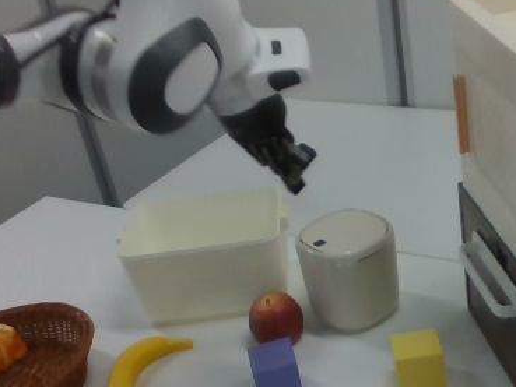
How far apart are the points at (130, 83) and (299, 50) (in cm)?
19.7
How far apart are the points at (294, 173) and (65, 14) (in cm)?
29.9
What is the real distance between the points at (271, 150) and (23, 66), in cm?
28.8
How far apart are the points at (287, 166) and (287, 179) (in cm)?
2.1
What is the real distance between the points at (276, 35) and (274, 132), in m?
0.104
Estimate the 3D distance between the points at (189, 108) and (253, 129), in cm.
13.8
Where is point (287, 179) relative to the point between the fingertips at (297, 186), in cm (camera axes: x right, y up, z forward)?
-0.9, 0.4, -3.1
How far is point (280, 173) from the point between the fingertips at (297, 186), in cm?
3.7
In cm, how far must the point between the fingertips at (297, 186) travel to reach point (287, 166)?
5.1
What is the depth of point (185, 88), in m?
0.780
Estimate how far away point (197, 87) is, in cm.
79.1
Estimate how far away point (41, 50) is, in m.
0.790
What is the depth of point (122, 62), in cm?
75.7
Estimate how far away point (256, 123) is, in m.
0.918
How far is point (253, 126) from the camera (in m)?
0.920
